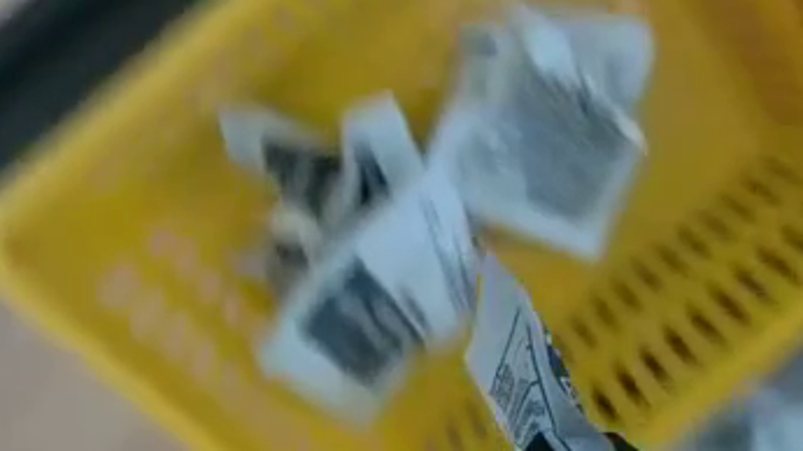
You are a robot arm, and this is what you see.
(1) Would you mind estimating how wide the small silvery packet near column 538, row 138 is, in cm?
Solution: I'd put it at 4.4 centimetres.
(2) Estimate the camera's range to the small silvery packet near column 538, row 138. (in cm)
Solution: Estimated at 16.4 centimetres.
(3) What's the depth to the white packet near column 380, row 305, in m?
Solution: That's 0.166 metres.
